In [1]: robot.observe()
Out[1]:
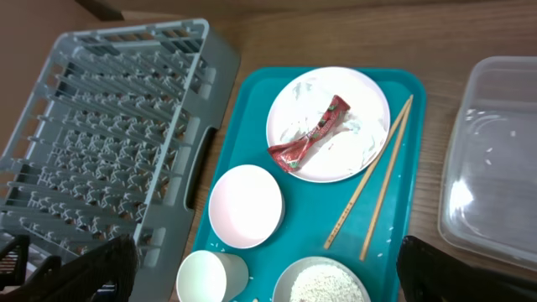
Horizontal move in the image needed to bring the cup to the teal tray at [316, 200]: right.
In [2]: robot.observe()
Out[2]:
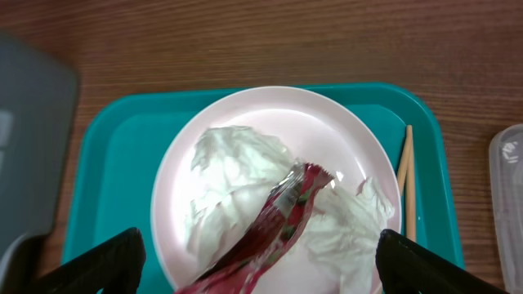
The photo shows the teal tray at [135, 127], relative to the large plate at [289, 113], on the left.
